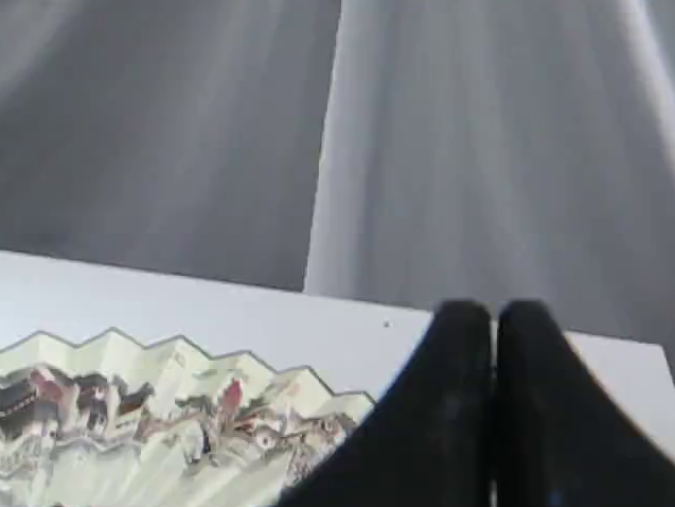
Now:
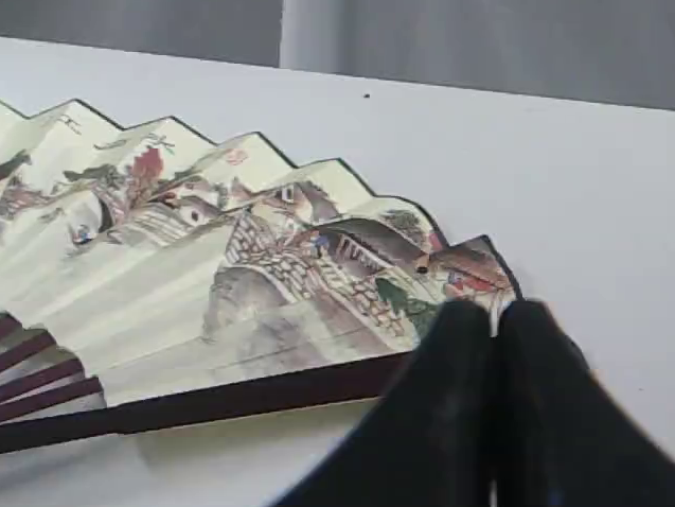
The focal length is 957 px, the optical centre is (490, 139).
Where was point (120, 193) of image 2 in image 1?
[214, 420]
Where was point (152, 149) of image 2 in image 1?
[235, 381]
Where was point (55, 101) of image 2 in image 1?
[164, 334]
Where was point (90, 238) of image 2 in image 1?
[197, 459]
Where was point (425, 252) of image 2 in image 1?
hidden
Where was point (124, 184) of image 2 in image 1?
[217, 412]
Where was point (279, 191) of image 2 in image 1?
[323, 421]
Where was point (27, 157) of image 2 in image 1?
[151, 390]
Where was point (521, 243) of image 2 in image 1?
hidden
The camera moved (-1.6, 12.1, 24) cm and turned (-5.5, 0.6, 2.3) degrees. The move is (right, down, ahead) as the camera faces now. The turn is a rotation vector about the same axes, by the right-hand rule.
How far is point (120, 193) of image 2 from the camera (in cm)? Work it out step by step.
In image 1: (214, 420)
Lens distortion: small
With the camera's turn undone = (214, 420) rotated by (5.5, -0.6, -2.3) degrees = (219, 334)
Disparity in y = 334 − 193 = 141 px
Pixels from centre = 334 − 139 = 195 px
Depth = (focal length × move down − pixels from centre × move ahead) / disparity = (957 × 12.1 − 195 × 24) / 141 = (11579.7 − 4680) / 141 = 6899.7 / 141 = 48.9 cm
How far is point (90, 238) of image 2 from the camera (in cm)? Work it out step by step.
In image 1: (197, 459)
Lens distortion: small
With the camera's turn undone = (197, 459) rotated by (5.5, -0.6, -2.3) degrees = (205, 372)
Disparity in y = 372 − 238 = 134 px
Pixels from centre = 372 − 139 = 233 px
Depth = (focal length × move down − pixels from centre × move ahead) / disparity = (957 × 12.1 − 233 × 24) / 134 = (11579.7 − 5592) / 134 = 5987.7 / 134 = 44.7 cm
